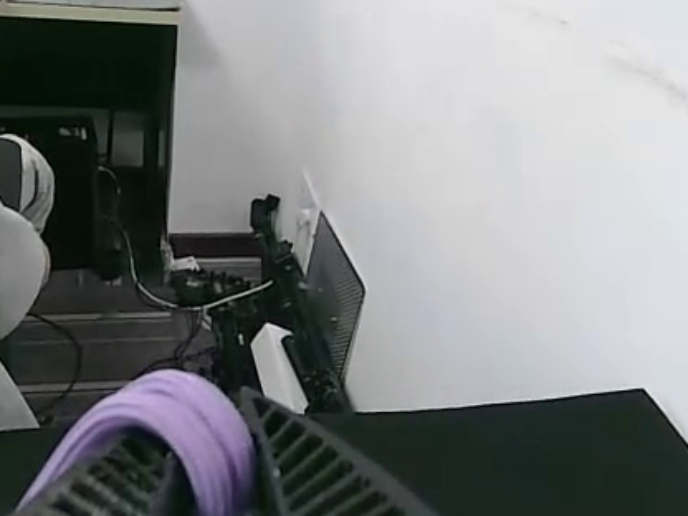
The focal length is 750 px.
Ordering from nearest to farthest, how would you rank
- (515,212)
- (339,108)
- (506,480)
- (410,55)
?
(506,480), (515,212), (410,55), (339,108)

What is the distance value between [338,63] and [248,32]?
1.180ft

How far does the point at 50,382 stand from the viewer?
157.5 cm

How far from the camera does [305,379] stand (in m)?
1.370

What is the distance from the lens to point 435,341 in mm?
1045

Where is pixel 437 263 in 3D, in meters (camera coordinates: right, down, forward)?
(0.126, 0.008, 1.034)

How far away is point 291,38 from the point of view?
5.618 feet

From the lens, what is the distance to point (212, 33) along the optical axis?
1691mm

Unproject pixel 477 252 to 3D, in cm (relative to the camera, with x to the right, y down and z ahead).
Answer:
(16.1, -0.7, 93.1)

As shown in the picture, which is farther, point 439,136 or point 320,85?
point 320,85

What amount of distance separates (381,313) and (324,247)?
0.310 meters

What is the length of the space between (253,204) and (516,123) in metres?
1.154

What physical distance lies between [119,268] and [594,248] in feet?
4.743

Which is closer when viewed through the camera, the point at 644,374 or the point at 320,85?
the point at 644,374

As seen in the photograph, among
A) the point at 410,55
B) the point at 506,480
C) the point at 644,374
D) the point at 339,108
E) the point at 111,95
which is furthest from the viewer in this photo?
the point at 111,95

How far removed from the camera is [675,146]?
2.034 ft

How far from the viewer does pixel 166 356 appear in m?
1.696

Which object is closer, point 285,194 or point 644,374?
point 644,374

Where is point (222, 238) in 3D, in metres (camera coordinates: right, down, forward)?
(-0.321, -0.051, 1.954)

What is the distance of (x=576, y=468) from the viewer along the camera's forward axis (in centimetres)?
55.8

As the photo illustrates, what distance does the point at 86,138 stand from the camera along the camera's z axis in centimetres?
168.6

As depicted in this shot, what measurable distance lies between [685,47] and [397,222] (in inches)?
23.48
